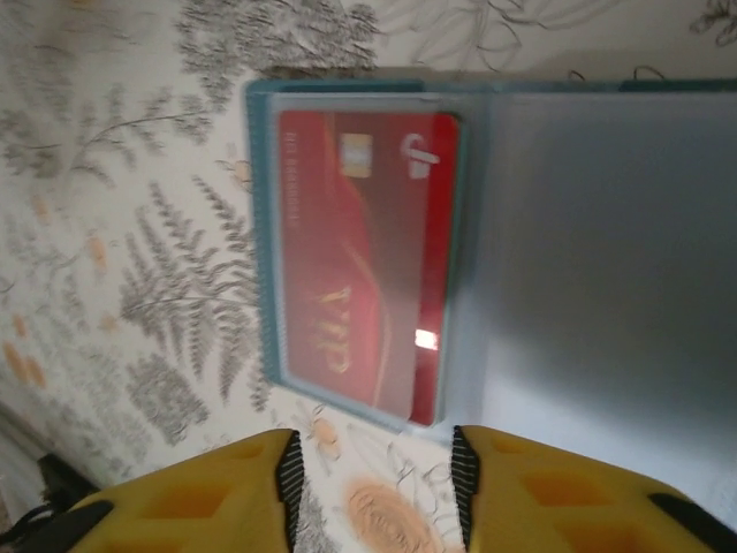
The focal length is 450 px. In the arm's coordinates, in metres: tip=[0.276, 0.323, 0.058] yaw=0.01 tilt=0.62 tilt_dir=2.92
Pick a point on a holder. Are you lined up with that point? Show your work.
Holder: pixel (599, 255)
Going straight down, the gripper lands at: (449, 377)
Error right in the picture ≈ 0.031 m
Error up in the picture ≈ 0.038 m
Picture right, in the arm's axes = (cos(yaw), sin(yaw)) = (cos(0.01), sin(0.01)) = (1.000, 0.010)
Picture up, in the arm's axes = (-sin(yaw), cos(yaw)) = (-0.010, 1.000)
Move = error right × picture right + error up × picture up = 0.031 × (1.000, 0.010) + 0.038 × (-0.010, 1.000) = (0.031, 0.038) m
Target = tip + move = (0.276, 0.323) + (0.031, 0.038) = (0.307, 0.361) m
Length of the move = √(0.031² + 0.038²) = 0.049 m
Lined up (within 0.02 m)? 0.049 ≥ 0.02, so no
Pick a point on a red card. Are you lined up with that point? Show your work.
Red card: pixel (358, 255)
Going straight down, the gripper lands at: (449, 377)
Error right in the picture ≈ -0.028 m
Error up in the picture ≈ 0.030 m
Picture right, in the arm's axes = (cos(yaw), sin(yaw)) = (cos(0.01), sin(0.01)) = (1.000, 0.010)
Picture up, in the arm's axes = (-sin(yaw), cos(yaw)) = (-0.010, 1.000)
Move = error right × picture right + error up × picture up = -0.028 × (1.000, 0.010) + 0.030 × (-0.010, 1.000) = (-0.028, 0.030) m
Target = tip + move = (0.276, 0.323) + (-0.028, 0.030) = (0.248, 0.353) m
Length of the move = √((-0.028)² + 0.030²) = 0.041 m
Lined up (within 0.02 m)? 0.041 ≥ 0.02, so no
